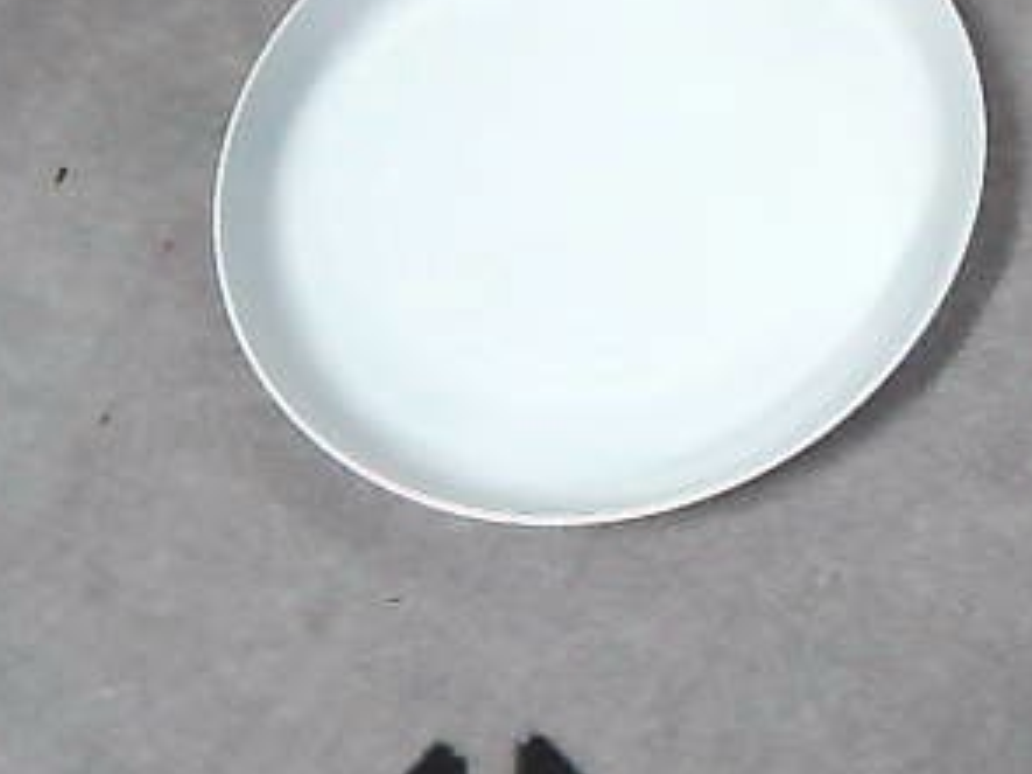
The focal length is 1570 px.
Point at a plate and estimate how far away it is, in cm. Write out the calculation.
Location: (599, 190)
Endpoints: (218, 182), (981, 182)
Apparent size = 981 − 218 = 763 px
Actual size ≈ 18.6 cm
Distance = focal length × actual size ÷ apparent size = 1570 × 18.6 ÷ 763 = 38.3 cm
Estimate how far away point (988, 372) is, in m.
0.349
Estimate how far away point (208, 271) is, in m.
0.411
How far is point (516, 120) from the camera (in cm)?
40.0
